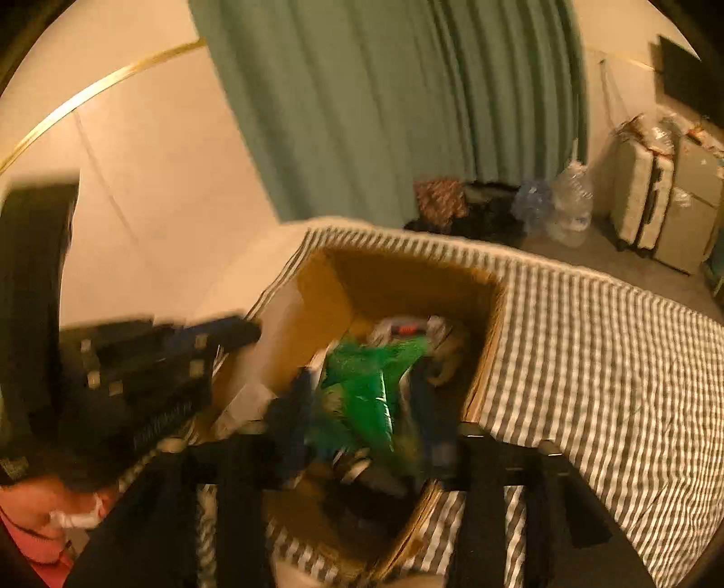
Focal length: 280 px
1. How much distance separates the camera from the spot at pixel column 484, row 474? Tell me briefly.
I'd estimate 6.3 centimetres.
2. I'd like the distance from the camera to the spot at pixel column 165, row 147. Tell me briefly.
Maybe 36.5 centimetres.
3. Need depth of the spot at pixel column 410, row 99 from the camera. Tell me briefly.
Somewhere near 112.3 centimetres.
